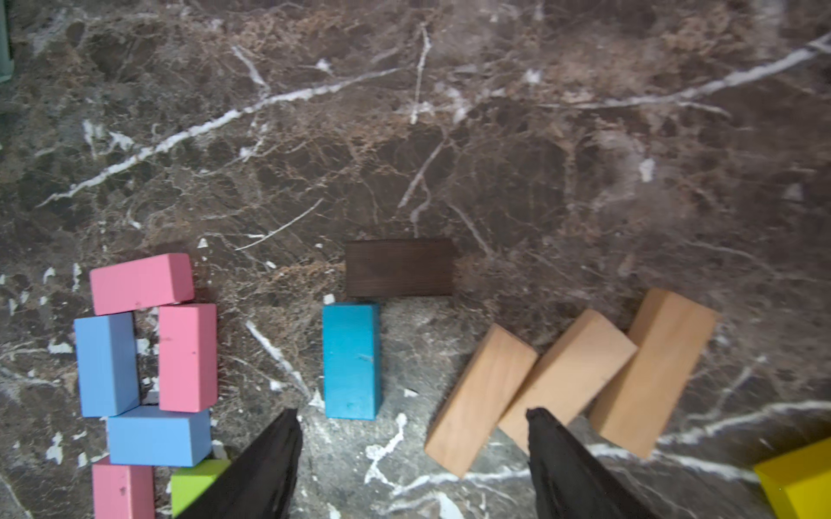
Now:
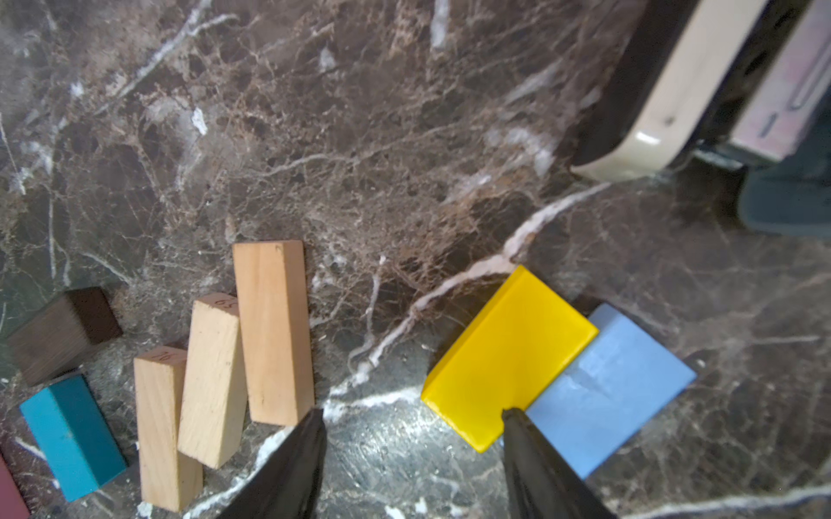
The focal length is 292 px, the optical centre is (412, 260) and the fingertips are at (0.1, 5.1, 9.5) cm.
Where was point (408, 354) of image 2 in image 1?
[745, 439]
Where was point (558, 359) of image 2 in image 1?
out of view
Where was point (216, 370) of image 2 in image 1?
[587, 379]
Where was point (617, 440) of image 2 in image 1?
out of view
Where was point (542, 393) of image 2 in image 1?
out of view
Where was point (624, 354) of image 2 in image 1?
out of view
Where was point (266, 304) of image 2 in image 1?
[675, 351]
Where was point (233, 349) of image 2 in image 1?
[617, 370]
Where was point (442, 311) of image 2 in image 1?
[795, 422]
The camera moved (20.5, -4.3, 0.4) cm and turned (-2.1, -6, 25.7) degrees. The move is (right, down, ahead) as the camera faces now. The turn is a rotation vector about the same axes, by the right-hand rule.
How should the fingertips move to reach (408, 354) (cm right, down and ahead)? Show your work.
Same point in image 1: (745, 439)
Lens distortion: small
Without the rotation = (745, 439) rotated by (2.1, 6, -25.7) degrees = (872, 261)
Disparity in x = 872 - 408 = 464 px
Pixels from centre = 872 - 412 = 460 px
Depth = (focal length * move right - pixels from centre * move ahead) / disparity = (292 * 20.5 - 460 * 0.4) / 464 = (5986 - 184) / 464 = 5802 / 464 = 12.5 cm
Right of the camera ≈ -0.2 cm
Down from the camera ≈ 3.7 cm
Offset = (right, down, depth) - fingertips = (-0.2, 3.7, 12.5) - (0.1, 5.1, 9.5) = (-0.3, -1.4, 3.0) cm
Between the fingers? no
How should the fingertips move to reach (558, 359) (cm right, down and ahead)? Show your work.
Same point in image 1: out of view, so can't triangulate
Depth by eye ≈ 9.8 cm
Right of the camera ≈ 4.9 cm
Down from the camera ≈ 3.1 cm
Offset = (right, down, depth) - fingertips = (4.9, 3.1, 9.8) - (0.1, 5.1, 9.5) = (4.8, -2.0, 0.3) cm
Between the fingers? maybe
